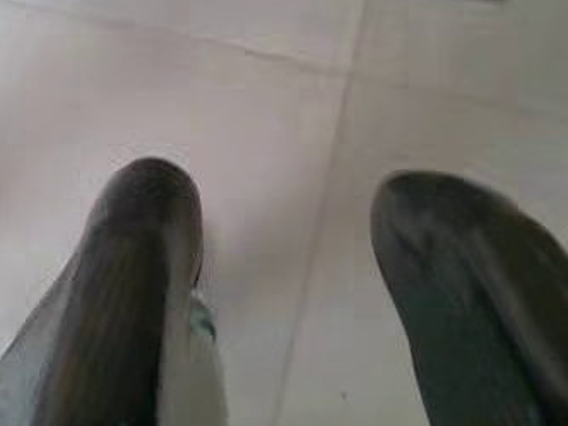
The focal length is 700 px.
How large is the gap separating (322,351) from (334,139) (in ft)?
0.615

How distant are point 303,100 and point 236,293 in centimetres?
17.9

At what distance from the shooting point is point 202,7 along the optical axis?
58.5 centimetres

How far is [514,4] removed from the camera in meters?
0.626

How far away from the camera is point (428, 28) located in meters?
0.617

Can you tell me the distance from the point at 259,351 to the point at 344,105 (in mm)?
229

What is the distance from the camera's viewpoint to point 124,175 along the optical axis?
89 mm

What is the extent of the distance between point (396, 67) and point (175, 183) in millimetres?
552

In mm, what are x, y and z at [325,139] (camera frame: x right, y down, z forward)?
(35, -65, 614)

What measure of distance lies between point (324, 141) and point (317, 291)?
0.436ft

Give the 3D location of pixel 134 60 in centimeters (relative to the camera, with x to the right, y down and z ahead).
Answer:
(-13.0, -13.2, 58.1)

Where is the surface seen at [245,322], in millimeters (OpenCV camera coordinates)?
(-36, 96, 618)

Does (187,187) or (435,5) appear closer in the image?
(187,187)

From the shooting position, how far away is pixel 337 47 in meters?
0.606

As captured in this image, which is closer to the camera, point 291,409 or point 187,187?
point 187,187

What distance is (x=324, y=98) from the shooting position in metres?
0.610

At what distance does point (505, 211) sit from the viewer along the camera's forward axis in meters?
0.081

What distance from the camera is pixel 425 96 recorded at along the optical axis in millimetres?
623

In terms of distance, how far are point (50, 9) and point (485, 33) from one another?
0.381 m

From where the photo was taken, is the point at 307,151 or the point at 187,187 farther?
the point at 307,151

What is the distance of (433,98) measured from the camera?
24.60 inches
